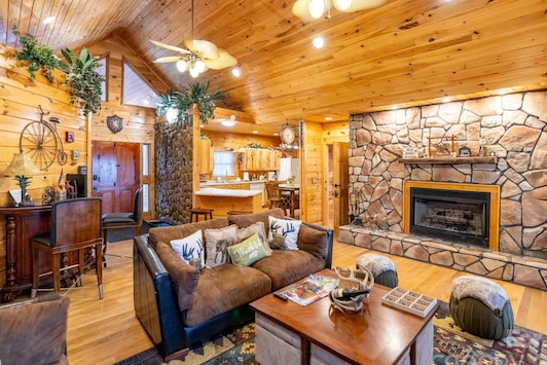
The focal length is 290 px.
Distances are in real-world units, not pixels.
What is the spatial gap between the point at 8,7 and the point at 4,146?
4.64ft

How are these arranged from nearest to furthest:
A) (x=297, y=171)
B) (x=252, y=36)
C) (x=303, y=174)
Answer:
(x=252, y=36) < (x=303, y=174) < (x=297, y=171)

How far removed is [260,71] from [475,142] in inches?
145

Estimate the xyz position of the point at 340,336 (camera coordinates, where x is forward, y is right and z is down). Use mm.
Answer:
(1773, 411, 930)

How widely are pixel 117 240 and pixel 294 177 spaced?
541 cm

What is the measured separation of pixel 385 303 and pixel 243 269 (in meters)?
1.32

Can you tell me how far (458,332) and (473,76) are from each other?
3015mm

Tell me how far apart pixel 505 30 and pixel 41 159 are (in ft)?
18.1

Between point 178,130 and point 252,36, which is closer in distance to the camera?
point 252,36

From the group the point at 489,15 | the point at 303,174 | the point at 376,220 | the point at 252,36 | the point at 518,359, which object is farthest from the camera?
the point at 303,174

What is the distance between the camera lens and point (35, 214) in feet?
11.2

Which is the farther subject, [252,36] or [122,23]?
[122,23]

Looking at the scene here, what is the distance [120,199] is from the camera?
7564mm

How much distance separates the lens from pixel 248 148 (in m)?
8.93

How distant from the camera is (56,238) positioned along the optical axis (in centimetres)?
312

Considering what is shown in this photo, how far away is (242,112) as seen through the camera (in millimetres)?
6766

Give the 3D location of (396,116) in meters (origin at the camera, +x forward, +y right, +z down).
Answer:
(5.11, 2.24, -1.20)

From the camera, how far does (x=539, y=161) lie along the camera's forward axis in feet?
12.3

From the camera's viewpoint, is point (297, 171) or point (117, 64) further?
point (297, 171)

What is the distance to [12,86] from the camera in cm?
323

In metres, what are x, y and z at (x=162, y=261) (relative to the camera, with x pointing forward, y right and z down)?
(2.50, -0.93, 0.66)

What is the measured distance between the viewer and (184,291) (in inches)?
87.9

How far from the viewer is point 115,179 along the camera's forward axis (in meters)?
7.49
